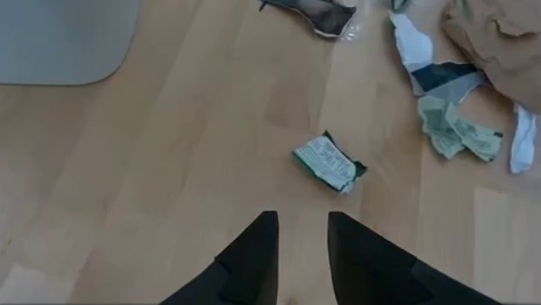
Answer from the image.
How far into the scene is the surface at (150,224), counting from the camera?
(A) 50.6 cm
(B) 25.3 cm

(B)

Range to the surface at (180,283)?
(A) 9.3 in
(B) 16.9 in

(A)

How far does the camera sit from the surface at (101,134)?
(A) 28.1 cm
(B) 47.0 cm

(A)

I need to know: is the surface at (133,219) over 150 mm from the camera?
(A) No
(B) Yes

(B)

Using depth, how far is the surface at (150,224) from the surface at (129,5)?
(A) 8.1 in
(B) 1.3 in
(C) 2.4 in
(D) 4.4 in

(A)

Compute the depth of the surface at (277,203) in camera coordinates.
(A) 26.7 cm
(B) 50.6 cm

(A)

